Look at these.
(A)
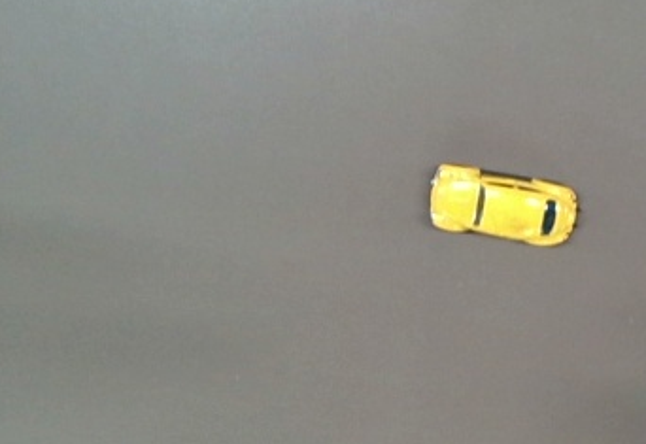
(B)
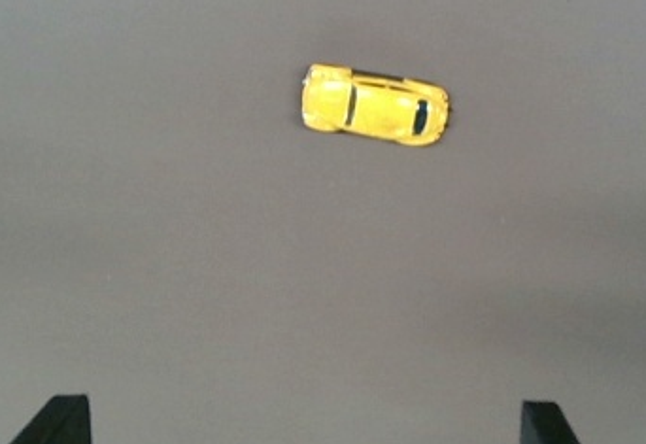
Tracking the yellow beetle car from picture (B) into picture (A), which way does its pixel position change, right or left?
right
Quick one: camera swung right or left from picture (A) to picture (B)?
right
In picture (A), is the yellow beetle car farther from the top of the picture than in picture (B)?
yes
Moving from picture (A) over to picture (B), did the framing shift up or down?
down
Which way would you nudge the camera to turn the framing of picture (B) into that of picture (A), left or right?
left
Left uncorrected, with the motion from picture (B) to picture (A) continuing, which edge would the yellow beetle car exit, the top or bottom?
bottom
